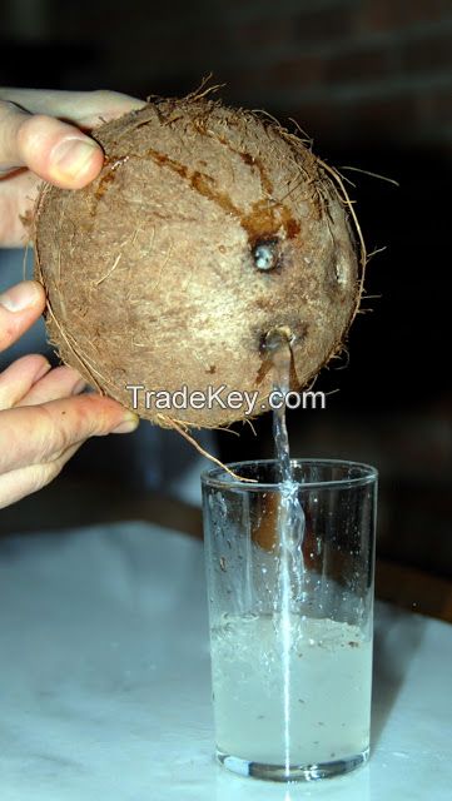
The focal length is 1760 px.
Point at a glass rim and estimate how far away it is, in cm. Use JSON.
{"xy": [247, 486], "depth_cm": 64.5}
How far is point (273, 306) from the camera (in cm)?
67.3
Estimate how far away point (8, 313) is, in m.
0.716
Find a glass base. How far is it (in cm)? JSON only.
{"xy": [293, 769], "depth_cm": 64.6}
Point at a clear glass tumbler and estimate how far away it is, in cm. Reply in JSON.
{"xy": [292, 617], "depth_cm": 64.7}
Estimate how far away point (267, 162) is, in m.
0.678
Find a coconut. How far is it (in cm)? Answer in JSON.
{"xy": [198, 260], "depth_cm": 66.1}
